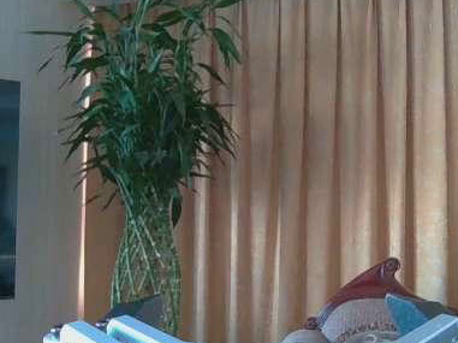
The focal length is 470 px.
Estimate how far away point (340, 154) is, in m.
2.52
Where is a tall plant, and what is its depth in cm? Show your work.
Position in the image: (152, 128)
Edge pixels: (66, 141), (234, 153)
Size in the image = sqrt((234 - 66)^2 + (153 - 141)^2) = 168 px
Real size: about 74.5 cm
Depth = focal length * real size / size in the image = 470 * 74.5 / 168 = 208.4 cm
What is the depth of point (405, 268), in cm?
238.4
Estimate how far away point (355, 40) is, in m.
2.52
